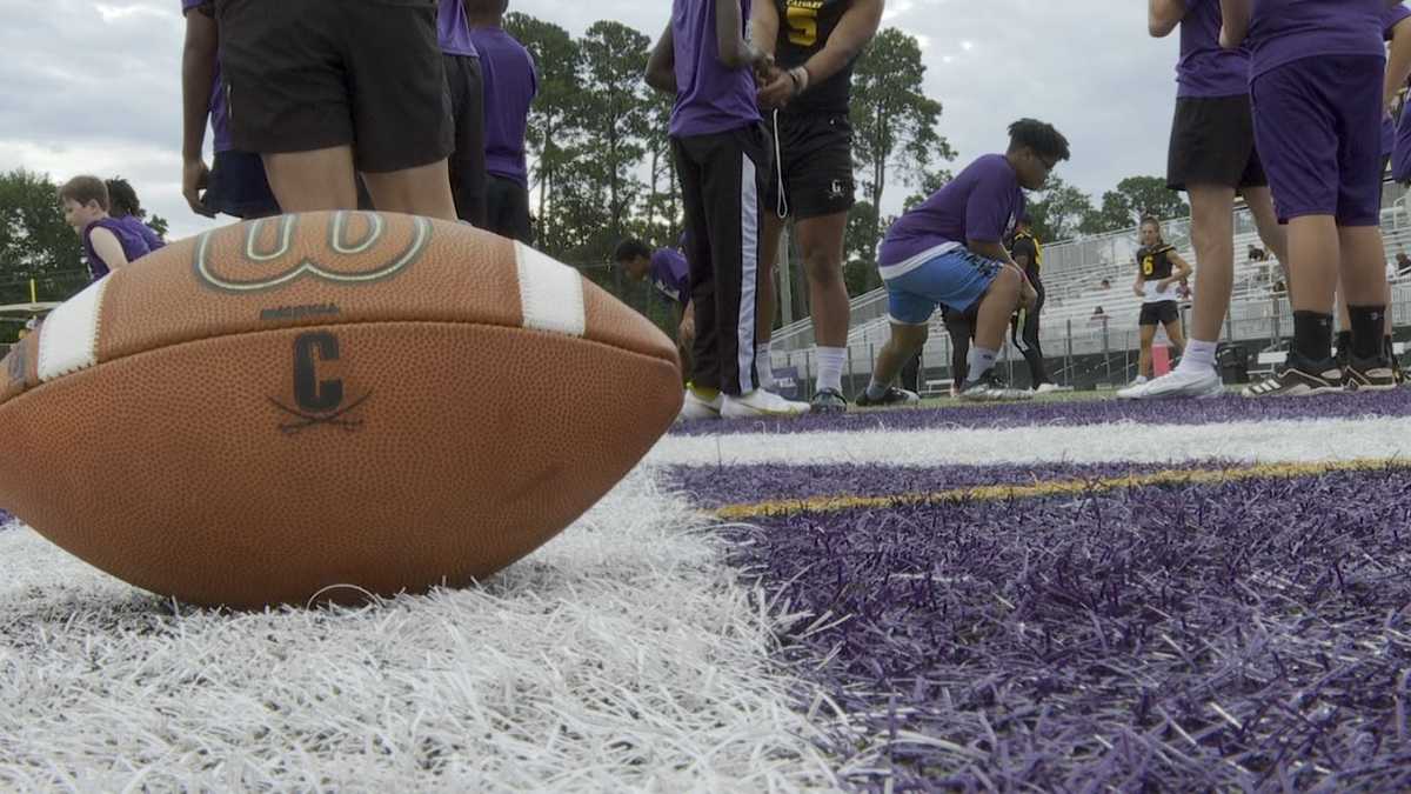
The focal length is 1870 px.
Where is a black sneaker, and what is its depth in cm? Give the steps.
Pixel: (1299, 379)
Edge pixels: (1241, 392), (1341, 372)
Size in pixels = √((1341 - 1241)² + (392 - 372)²) = 102 px
Real size ≈ 25.7 cm
Depth = focal length · real size / size in pixels = 1870 · 25.7 / 102 = 471.2 cm
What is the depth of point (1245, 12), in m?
4.53
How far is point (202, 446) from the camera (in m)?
2.40
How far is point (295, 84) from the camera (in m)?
3.28
